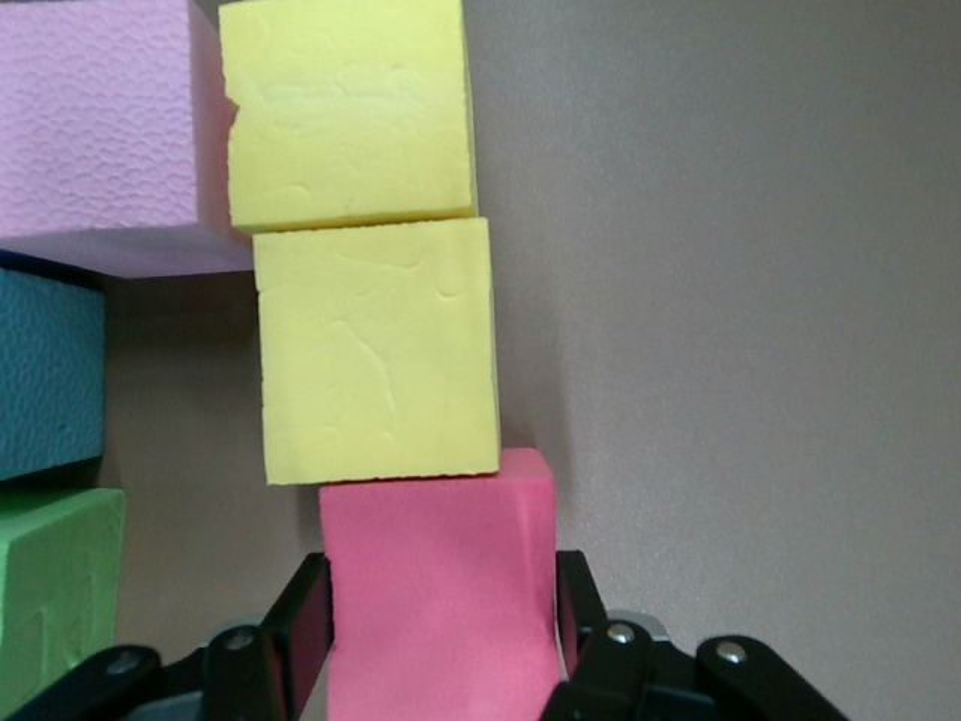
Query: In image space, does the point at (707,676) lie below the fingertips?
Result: yes
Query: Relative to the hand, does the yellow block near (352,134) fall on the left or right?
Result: left
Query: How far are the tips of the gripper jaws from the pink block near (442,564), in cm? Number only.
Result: 1.9
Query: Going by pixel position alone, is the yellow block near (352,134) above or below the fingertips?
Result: above
